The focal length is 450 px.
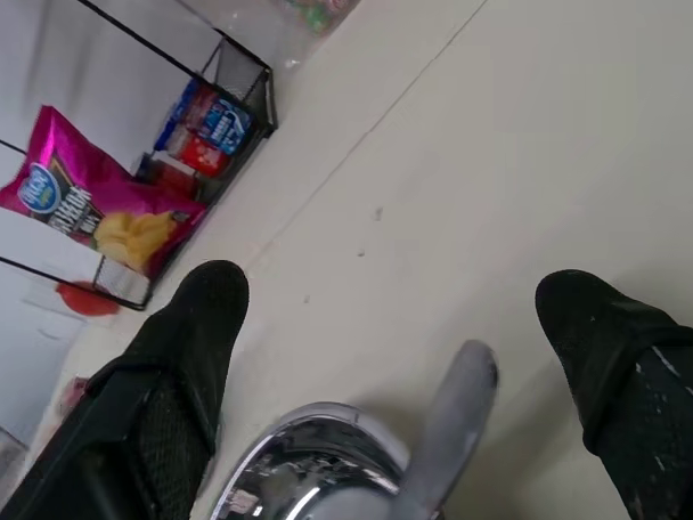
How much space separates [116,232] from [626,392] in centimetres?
56.7

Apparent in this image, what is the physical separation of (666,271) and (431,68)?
0.649 feet

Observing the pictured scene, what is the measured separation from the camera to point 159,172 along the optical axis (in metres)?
0.603

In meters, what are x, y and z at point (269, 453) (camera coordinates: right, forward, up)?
(-0.029, 0.167, -0.073)

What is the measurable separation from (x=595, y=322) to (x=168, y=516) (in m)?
0.076

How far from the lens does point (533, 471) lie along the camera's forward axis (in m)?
0.117

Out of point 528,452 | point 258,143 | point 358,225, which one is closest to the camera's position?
point 528,452

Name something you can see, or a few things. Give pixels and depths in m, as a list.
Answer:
- steel dish (307, 486): 0.167 m

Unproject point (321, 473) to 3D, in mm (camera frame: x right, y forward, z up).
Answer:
(-9, 163, -79)

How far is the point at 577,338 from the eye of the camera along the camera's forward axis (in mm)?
84

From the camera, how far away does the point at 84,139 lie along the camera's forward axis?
0.513m

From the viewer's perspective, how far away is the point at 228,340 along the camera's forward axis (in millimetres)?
93

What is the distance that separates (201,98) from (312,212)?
251 mm

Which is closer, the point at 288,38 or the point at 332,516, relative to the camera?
the point at 332,516

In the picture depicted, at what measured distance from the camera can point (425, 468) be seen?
7.9cm

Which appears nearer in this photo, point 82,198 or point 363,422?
point 363,422

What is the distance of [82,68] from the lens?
643 millimetres

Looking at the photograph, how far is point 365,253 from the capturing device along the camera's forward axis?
0.789 feet
